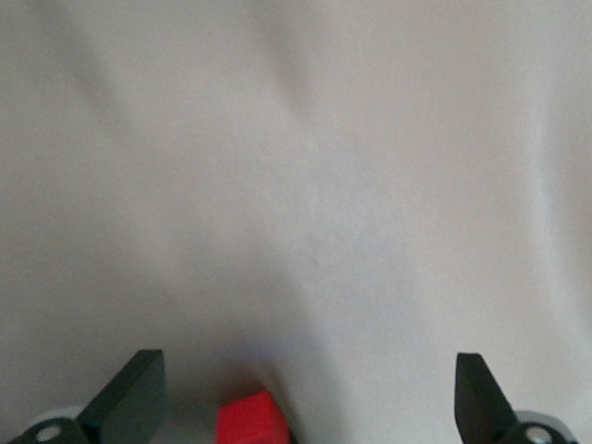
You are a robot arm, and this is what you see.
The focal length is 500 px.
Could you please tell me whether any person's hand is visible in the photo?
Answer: No, there is no person's hand in view.
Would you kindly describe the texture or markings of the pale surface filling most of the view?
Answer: Smooth, with soft shadows and faint bright streaks
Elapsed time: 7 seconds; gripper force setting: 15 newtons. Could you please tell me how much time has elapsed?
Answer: The elapsed time is 7 seconds.
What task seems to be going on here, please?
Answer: Possibly picking up a red block
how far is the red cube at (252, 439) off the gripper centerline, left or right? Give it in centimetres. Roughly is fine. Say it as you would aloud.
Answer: Left: four centimetres
